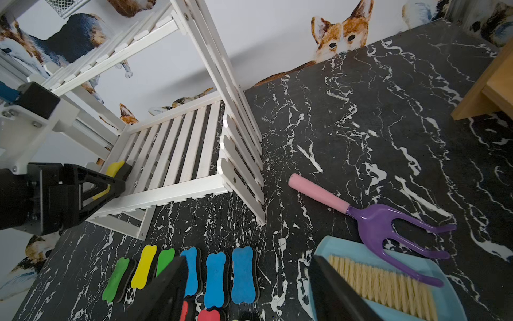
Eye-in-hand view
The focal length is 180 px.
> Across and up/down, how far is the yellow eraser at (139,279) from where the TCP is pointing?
left 21.6cm / down 25.3cm
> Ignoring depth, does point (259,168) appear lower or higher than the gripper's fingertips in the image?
higher
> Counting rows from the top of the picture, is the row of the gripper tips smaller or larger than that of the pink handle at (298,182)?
larger
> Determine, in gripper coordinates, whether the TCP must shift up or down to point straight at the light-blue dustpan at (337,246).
down
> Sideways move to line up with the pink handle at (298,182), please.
right 8.1cm
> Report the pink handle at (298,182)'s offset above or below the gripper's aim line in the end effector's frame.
down 8.3cm
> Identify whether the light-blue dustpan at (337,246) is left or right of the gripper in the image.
right
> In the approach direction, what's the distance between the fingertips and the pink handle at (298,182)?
about 20.9cm
